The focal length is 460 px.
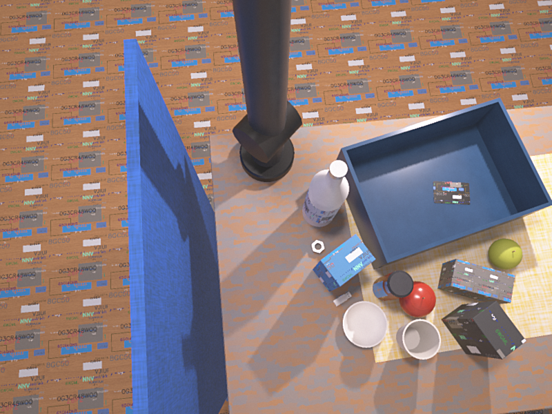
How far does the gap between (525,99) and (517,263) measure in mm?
1454

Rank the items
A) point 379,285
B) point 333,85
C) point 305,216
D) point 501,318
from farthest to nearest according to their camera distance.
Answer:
point 333,85 > point 305,216 > point 379,285 > point 501,318

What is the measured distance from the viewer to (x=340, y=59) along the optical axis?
217.2 cm

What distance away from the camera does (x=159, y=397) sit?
67.1cm

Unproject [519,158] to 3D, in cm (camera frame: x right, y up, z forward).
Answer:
(53.6, 10.7, 101.2)

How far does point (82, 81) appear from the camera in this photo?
6.932 ft

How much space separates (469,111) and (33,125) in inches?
72.47

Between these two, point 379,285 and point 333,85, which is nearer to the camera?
point 379,285

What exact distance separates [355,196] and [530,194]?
0.39 m

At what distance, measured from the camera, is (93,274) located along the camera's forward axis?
6.225ft

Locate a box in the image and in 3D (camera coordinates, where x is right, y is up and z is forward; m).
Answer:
(476, 281), at (0.420, -0.157, 0.961)

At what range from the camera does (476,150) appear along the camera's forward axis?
1.12 metres

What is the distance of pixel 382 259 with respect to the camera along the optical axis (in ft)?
3.12

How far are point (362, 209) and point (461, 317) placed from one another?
0.29 meters

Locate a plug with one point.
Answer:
(342, 299)

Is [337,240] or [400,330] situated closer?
[400,330]

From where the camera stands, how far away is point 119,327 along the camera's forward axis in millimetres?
1848

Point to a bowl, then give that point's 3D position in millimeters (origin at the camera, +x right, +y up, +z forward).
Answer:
[365,324], at (196, -258, 1006)

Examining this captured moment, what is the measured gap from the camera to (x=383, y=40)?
86.76 inches

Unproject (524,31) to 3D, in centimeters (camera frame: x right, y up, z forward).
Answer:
(121.0, 85.4, 223.5)
